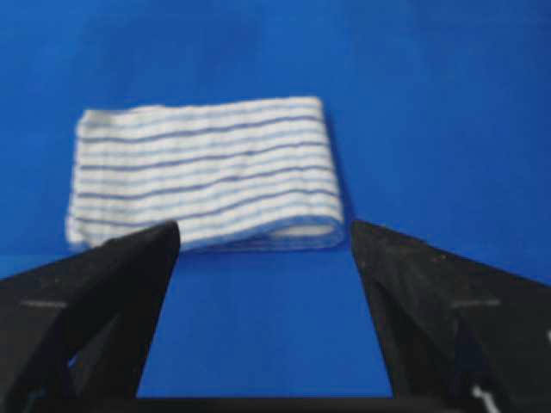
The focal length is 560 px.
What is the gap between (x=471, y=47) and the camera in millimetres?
521

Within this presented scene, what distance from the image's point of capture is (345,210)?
1.286ft

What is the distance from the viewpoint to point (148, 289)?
0.135m

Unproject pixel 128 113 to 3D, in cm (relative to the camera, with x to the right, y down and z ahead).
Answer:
(-11.1, -7.9, 43.5)

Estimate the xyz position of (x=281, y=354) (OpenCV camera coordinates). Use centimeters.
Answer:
(0.5, 8.1, 32.1)

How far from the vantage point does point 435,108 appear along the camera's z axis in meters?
0.464

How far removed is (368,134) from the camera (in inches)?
17.43

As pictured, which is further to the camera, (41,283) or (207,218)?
(207,218)

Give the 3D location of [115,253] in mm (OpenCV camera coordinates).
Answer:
(-32, 8, 116)

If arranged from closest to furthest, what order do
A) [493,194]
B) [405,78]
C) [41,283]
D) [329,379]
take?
[41,283], [329,379], [493,194], [405,78]

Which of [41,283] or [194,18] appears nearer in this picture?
[41,283]

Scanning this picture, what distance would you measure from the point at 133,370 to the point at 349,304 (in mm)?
226

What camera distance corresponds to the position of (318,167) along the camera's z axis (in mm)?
397

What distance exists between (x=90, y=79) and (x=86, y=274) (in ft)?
1.389

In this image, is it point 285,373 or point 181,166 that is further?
point 181,166

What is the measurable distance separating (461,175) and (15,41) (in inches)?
16.37

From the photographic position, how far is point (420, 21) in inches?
21.64

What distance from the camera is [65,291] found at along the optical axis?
91 mm

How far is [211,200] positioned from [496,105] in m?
0.256

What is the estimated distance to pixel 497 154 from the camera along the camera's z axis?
429mm

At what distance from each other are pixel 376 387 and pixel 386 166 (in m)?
0.175

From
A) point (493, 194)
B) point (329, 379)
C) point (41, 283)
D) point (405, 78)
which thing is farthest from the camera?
point (405, 78)

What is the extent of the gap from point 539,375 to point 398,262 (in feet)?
0.156
